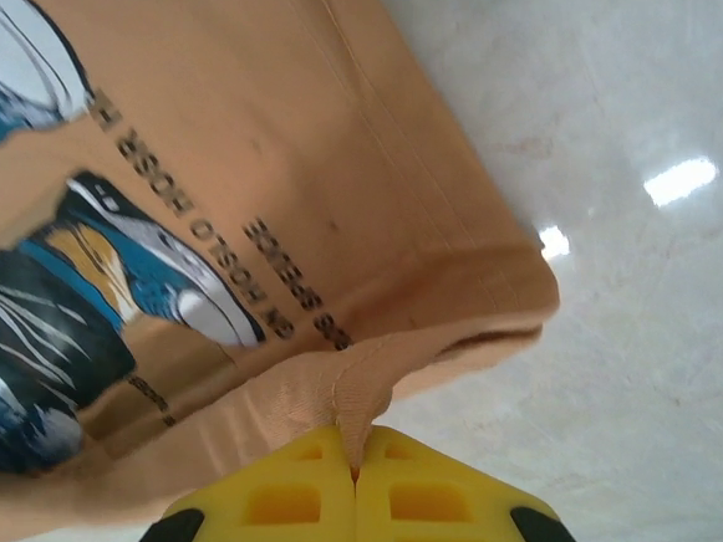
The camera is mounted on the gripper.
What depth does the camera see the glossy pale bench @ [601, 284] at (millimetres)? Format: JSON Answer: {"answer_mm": 146}
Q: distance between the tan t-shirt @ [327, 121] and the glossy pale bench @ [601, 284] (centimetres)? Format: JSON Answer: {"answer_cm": 9.3}
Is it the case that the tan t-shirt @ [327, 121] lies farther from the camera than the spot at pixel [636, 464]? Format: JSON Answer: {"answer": false}
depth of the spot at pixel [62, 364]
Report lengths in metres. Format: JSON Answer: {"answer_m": 0.201}
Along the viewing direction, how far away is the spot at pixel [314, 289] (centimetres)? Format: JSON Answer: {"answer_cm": 16.2}
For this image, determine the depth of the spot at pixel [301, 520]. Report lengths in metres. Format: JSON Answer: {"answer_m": 0.072}
